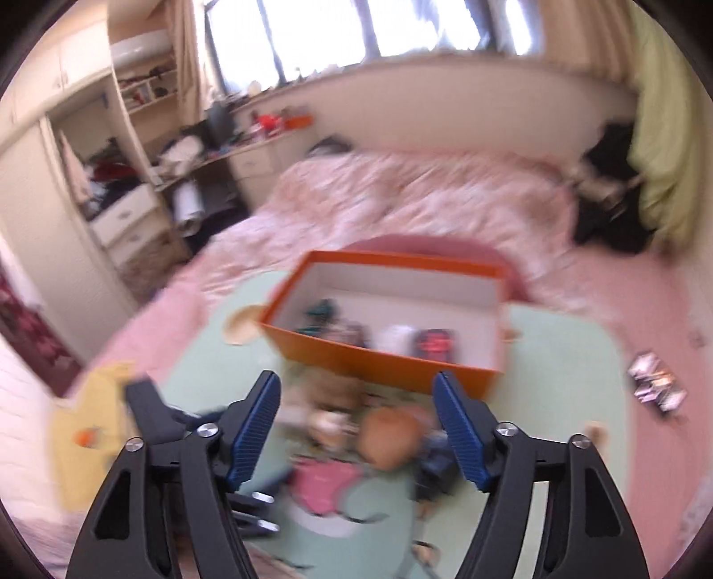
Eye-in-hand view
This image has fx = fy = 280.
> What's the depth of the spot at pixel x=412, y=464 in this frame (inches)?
8.1 inches
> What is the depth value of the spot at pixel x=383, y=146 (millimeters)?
1342 millimeters
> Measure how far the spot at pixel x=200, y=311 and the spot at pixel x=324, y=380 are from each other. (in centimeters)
68.2 centimeters
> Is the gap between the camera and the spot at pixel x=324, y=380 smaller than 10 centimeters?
no
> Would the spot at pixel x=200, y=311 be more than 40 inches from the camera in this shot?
no
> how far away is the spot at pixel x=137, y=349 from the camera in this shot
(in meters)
0.674 meters
